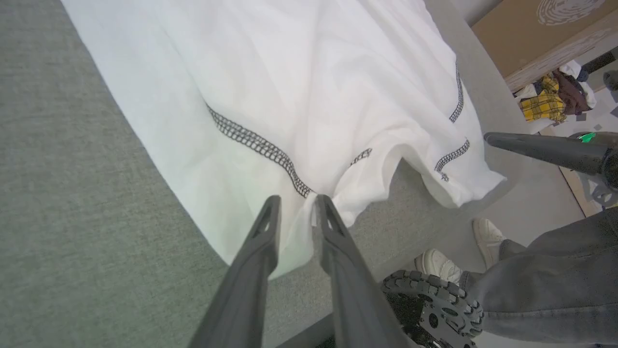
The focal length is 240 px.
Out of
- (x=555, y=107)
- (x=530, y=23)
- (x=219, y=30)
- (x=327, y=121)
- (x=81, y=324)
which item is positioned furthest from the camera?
(x=555, y=107)

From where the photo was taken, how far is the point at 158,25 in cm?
12.3

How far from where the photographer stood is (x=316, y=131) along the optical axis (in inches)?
6.25

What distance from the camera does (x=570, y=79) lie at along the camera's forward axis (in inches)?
44.85

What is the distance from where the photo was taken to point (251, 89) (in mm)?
133

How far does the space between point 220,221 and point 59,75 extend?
10.0cm

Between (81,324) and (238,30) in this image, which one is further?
(238,30)

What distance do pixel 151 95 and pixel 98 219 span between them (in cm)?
6.2

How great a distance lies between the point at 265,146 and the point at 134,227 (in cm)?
7.1

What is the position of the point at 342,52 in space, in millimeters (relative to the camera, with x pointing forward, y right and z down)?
(184, 27, -89)

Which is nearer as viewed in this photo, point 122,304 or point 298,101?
point 122,304

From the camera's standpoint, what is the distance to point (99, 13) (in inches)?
4.57

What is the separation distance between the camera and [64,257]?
0.092m

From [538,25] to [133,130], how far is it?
1.208 meters

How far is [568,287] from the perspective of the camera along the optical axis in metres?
0.429

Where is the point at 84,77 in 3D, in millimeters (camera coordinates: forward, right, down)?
(108, -106, -43)

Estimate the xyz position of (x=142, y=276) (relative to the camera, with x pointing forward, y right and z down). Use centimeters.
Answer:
(10.4, -7.4, 4.9)

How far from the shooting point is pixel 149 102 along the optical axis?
0.117 meters

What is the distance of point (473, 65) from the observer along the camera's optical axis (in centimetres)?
35.9

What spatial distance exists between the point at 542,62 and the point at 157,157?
4.159ft

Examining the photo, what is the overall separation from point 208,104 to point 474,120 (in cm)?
27.2

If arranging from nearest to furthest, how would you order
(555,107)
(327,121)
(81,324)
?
(81,324)
(327,121)
(555,107)
